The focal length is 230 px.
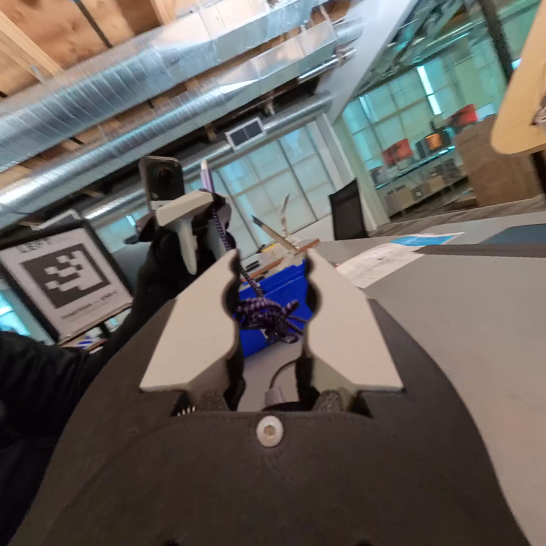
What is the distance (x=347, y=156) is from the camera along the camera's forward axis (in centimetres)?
499.2

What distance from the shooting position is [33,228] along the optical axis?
162.28 inches

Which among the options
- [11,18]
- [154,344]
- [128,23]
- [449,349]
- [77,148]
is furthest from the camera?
[77,148]

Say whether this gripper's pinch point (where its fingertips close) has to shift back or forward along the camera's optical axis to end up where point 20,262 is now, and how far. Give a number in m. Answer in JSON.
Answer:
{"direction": "forward", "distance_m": 0.457}

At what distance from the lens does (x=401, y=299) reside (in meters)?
0.40

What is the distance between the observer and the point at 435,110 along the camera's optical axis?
15.691ft

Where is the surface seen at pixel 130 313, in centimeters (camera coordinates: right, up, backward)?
(-16.3, -4.6, -26.2)

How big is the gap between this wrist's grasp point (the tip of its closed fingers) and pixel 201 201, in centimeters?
6.0

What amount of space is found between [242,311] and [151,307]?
164 mm

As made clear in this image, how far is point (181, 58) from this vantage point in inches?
88.31

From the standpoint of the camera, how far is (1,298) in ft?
12.44

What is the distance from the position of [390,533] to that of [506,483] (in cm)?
17.6

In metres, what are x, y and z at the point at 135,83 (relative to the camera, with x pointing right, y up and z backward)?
(-1.355, 1.861, -2.252)

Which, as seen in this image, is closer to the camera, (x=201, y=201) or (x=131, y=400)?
(x=131, y=400)

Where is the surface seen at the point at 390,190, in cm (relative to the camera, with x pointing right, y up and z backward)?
(255.1, 178.4, -498.1)

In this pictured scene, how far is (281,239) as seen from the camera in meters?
1.21

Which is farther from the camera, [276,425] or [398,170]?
[398,170]

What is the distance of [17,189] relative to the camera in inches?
107.85

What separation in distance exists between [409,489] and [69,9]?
11.706 ft

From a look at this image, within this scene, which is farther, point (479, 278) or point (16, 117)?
point (16, 117)

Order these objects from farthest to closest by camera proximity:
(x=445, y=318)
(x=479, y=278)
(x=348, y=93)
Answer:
(x=348, y=93)
(x=479, y=278)
(x=445, y=318)

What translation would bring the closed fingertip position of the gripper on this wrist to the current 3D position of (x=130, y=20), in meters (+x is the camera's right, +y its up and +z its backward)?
(-1.433, 2.511, -2.143)

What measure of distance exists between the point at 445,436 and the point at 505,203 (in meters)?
3.76

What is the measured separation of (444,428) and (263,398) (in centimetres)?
31.1

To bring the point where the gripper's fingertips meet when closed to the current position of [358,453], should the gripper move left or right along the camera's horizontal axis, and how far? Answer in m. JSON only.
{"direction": "right", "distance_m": 0.017}

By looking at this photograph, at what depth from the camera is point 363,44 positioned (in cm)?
318.6

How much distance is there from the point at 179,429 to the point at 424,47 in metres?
6.44
